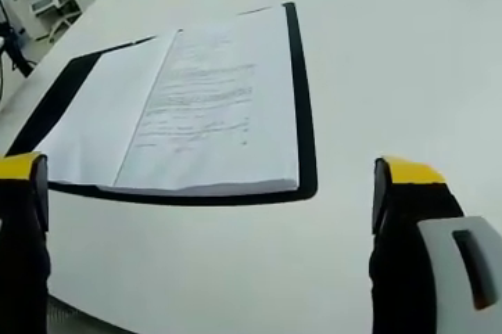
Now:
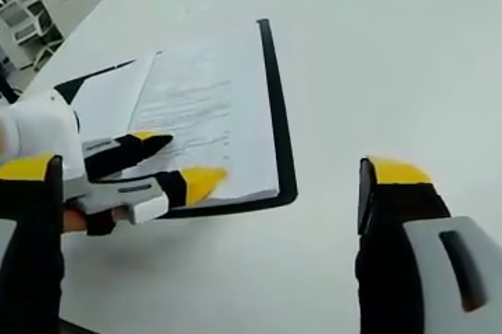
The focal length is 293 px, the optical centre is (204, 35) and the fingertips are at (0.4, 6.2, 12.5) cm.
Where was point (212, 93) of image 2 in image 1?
[235, 76]
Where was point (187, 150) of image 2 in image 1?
[206, 134]
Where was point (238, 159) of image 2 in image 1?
[258, 147]
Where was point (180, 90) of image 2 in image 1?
[201, 70]
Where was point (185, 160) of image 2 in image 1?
[203, 144]
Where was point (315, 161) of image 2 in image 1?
[337, 154]
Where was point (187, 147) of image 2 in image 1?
[206, 131]
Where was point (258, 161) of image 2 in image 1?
[278, 150]
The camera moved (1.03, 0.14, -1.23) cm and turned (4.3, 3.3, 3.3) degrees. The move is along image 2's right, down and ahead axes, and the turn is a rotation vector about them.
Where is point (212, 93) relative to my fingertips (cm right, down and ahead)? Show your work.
Same point in image 1: (235, 76)
Lens distortion: small
Without the rotation = (235, 76) rotated by (-4.3, -3.3, -3.3) degrees = (221, 97)
Shift in x = 221 - 212 = 9 px, too small to triangulate
Depth ≈ 35.9 cm
Right of the camera = (x - centre x) · depth / focal length = (212 - 204) · 35.9 / 293 = 1.0 cm
Down from the camera = (y - centre y) · depth / focal length = (93 - 35) · 35.9 / 293 = 7.1 cm
Offset = (right, down, depth) - fingertips = (1.0, 7.1, 35.9) - (0.4, 6.2, 12.5) = (0.6, 0.9, 23.4) cm
Is that point where the fingertips would close? no
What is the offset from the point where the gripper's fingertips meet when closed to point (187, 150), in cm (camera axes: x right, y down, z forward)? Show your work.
Same point in image 1: (206, 134)
Lens distortion: small
Without the rotation = (206, 134) rotated by (-4.3, -3.3, -3.3) degrees = (195, 159)
Shift in y = 159 - 150 = 9 px, too small to triangulate
Depth ≈ 29.1 cm
Right of the camera ≈ -1.7 cm
Down from the camera ≈ 12.1 cm
Offset = (right, down, depth) - fingertips = (-1.7, 12.1, 29.1) - (0.4, 6.2, 12.5) = (-2.1, 5.9, 16.6) cm
Is that point where the fingertips would close? no
